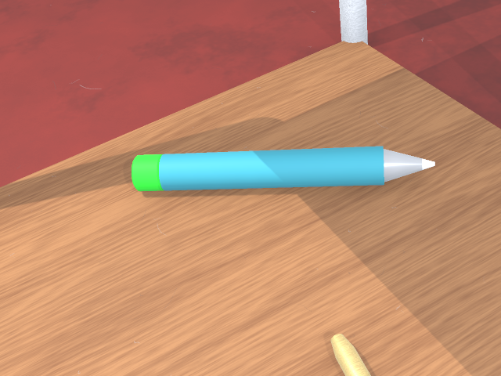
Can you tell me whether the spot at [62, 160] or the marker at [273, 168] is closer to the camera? The marker at [273, 168].
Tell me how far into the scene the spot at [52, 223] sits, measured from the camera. Approx. 12.4 inches.
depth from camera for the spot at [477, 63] Approx. 14.7 inches.
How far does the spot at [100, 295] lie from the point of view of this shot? Approx. 10.9 inches.
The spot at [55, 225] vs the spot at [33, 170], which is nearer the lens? The spot at [55, 225].
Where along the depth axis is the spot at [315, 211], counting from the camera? Approx. 11.6 inches.
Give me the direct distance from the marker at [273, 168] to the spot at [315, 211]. Approx. 1.1 inches.
